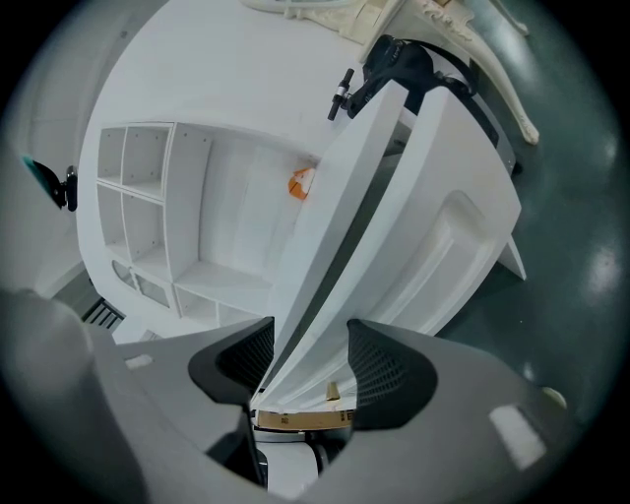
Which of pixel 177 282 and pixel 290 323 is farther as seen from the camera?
pixel 177 282

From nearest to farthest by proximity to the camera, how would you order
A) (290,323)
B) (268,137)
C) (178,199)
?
(290,323), (268,137), (178,199)

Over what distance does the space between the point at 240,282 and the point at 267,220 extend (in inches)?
14.35

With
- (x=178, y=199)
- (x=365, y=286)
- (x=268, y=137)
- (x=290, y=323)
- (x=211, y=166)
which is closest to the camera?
(x=365, y=286)

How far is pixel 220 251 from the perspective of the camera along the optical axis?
756mm

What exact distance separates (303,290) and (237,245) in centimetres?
73.7

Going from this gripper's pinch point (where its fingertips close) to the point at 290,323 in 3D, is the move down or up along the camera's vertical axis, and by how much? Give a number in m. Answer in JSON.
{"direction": "down", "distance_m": 0.026}

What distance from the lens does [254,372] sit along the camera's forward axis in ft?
0.22

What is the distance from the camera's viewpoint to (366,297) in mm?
85

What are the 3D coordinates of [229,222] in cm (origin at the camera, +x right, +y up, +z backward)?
(-42.5, 13.4, -69.2)

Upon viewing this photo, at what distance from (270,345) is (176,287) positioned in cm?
82.5

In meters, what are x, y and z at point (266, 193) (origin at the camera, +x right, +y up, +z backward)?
(-0.217, 0.255, -0.638)

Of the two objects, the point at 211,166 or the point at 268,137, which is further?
the point at 211,166

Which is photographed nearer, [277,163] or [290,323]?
[290,323]

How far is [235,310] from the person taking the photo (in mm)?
847

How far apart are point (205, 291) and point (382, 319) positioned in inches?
30.83

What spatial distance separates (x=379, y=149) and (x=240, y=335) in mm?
137

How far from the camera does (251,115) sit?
1.544 feet

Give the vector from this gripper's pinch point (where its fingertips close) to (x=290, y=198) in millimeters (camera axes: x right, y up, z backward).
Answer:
(-97, 283, -540)

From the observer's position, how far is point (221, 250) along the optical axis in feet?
2.47

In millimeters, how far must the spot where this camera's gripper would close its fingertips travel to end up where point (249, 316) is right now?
943

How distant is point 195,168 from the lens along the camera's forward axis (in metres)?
0.49

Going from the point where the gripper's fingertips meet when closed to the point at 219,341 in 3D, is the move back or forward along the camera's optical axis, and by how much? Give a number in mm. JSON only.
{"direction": "back", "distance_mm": 53}

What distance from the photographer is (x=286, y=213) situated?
0.68m

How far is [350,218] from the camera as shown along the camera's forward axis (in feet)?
0.34

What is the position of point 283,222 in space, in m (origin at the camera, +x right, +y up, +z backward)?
(-0.143, 0.127, -0.697)

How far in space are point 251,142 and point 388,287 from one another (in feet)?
2.38
